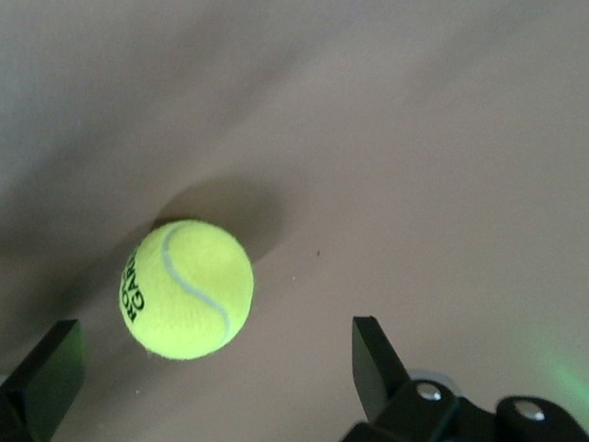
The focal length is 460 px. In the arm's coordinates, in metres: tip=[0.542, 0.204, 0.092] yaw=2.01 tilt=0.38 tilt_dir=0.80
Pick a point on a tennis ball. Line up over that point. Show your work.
Tennis ball: at (186, 290)
Spot straight below the gripper: (200, 189)
Error right in the picture ≈ -0.011 m
Error up in the picture ≈ -0.018 m
Picture right, in the arm's axes = (cos(yaw), sin(yaw)) = (cos(2.01), sin(2.01)) = (-0.425, 0.905)
Picture up, in the arm's axes = (-sin(yaw), cos(yaw)) = (-0.905, -0.425)
Move = error right × picture right + error up × picture up = -0.011 × (-0.425, 0.905) + (-0.018) × (-0.905, -0.425) = (0.021, -0.002) m
New position = tip + move = (0.542, 0.204) + (0.021, -0.002) = (0.563, 0.202) m
Length of the move = √(0.021² + (-0.002)²) = 0.021 m
Lined up before moving (within 0.02 m)? 0.021 ≥ 0.02, so no
